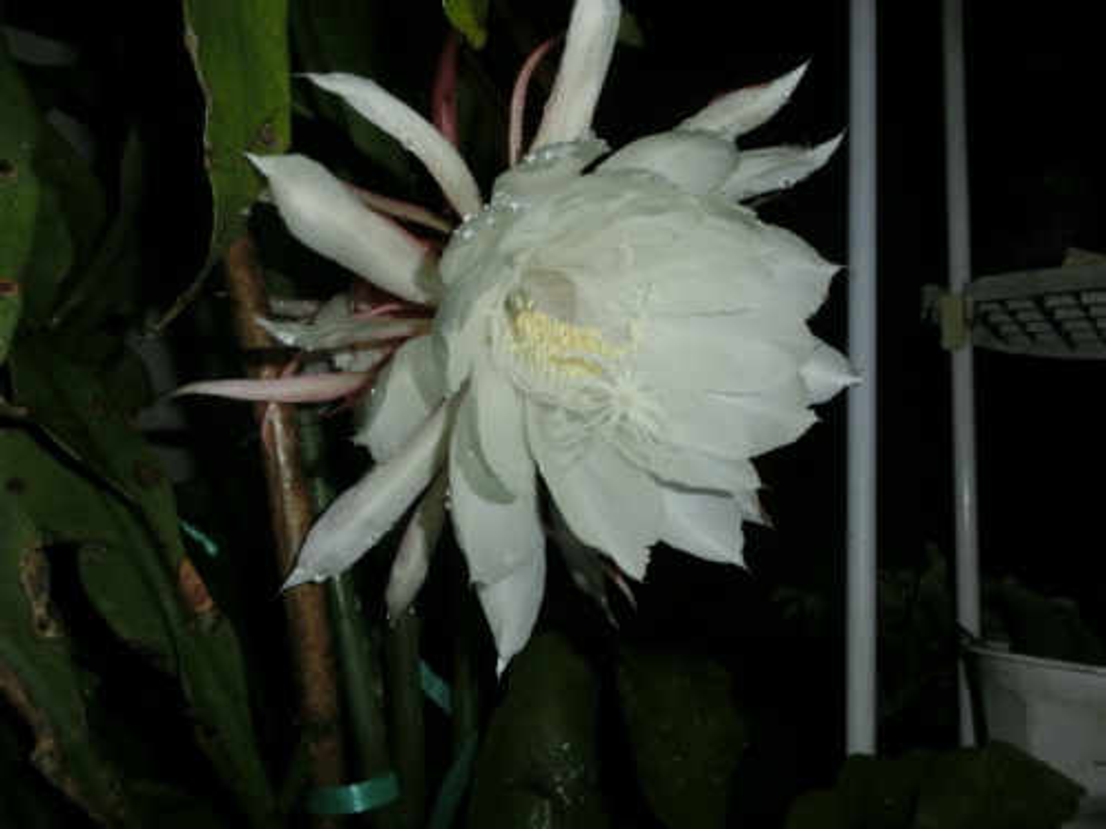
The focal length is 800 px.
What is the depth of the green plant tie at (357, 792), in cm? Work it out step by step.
Edges: (306, 807), (398, 788)
Physical size ≈ 4.9 cm
Size in the image = √((398 - 306)² + (807 - 788)²) = 94 px
Depth = focal length × physical size / size in the image = 800 × 4.9 / 94 = 41.7 cm
